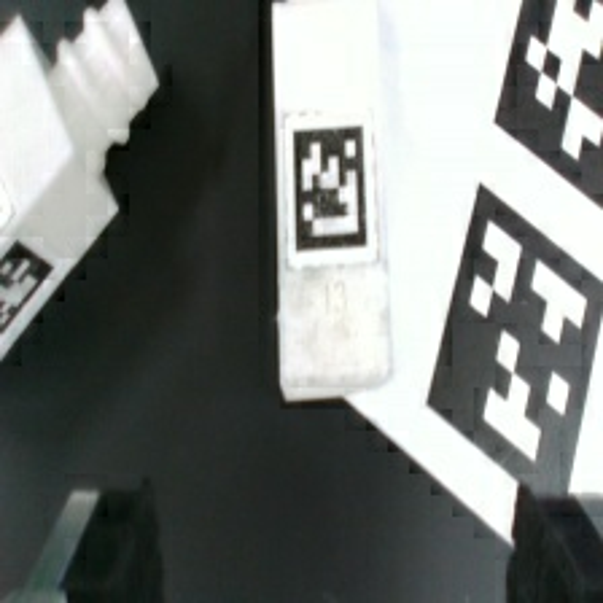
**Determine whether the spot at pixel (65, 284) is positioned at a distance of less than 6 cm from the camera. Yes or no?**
No.

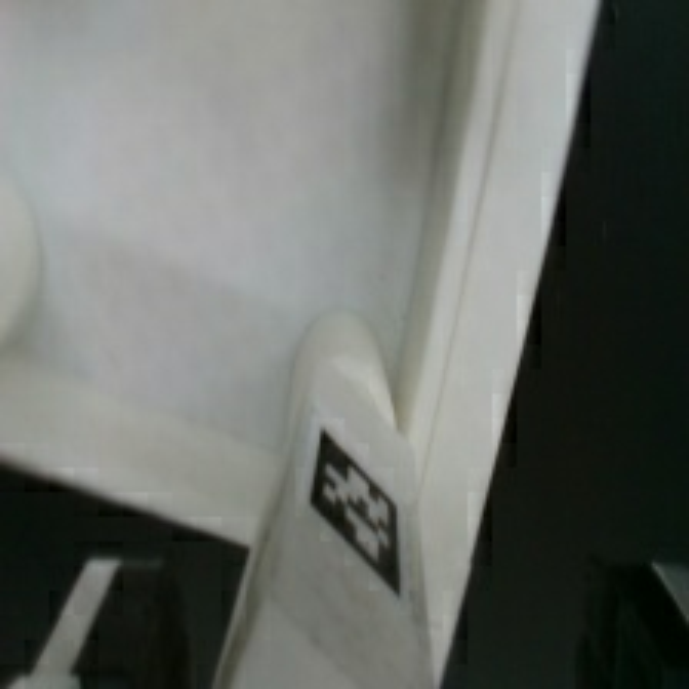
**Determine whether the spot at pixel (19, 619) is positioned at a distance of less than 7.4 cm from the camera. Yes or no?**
No.

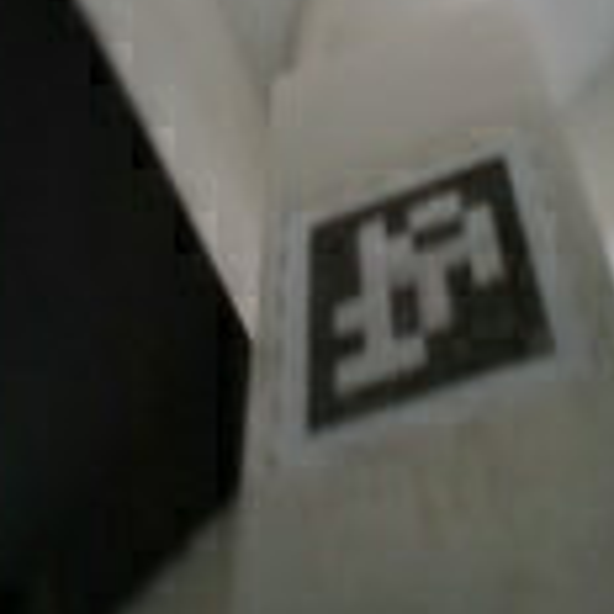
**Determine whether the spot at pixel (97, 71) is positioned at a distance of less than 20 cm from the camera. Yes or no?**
Yes.

